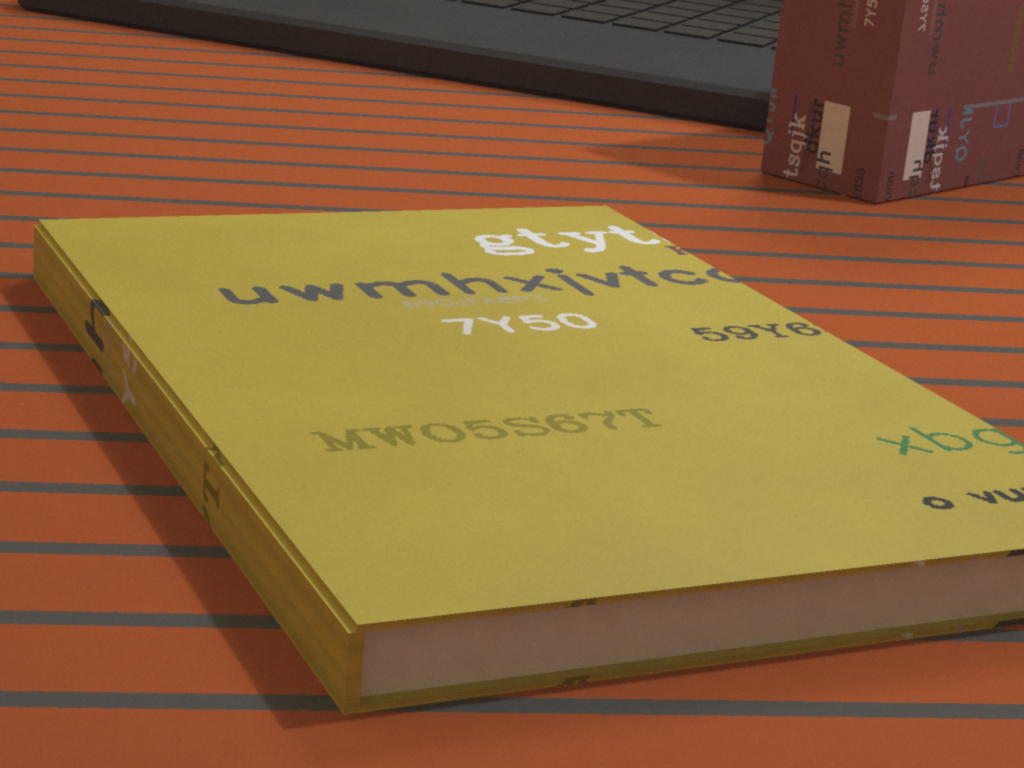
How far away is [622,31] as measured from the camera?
2.230 ft

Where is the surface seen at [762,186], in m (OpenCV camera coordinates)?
(0.066, -0.052, 0.528)

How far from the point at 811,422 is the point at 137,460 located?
106 mm

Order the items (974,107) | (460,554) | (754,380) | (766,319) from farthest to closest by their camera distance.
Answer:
1. (974,107)
2. (766,319)
3. (754,380)
4. (460,554)

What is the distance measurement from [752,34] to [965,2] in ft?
0.578

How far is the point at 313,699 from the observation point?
0.243 meters

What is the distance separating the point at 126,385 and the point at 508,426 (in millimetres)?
68

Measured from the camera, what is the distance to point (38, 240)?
0.389 meters

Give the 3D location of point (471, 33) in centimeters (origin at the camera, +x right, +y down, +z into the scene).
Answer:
(-1.3, -11.3, 64.9)

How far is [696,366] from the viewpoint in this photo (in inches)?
13.39

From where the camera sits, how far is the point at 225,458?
0.283 metres

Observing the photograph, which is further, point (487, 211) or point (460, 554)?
point (487, 211)

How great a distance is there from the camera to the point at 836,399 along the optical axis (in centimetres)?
33.0

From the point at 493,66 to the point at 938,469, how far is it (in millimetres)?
346

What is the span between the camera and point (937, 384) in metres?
0.381

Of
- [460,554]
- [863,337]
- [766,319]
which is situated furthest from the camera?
[863,337]

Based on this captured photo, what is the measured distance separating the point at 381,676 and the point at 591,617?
2.8 cm

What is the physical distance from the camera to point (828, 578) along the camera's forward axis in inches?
10.48

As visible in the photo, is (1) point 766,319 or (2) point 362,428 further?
(1) point 766,319

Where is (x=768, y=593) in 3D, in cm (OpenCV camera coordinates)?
(3.4, 2.7, 26.3)

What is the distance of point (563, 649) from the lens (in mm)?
252

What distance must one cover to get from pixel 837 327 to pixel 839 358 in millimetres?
61
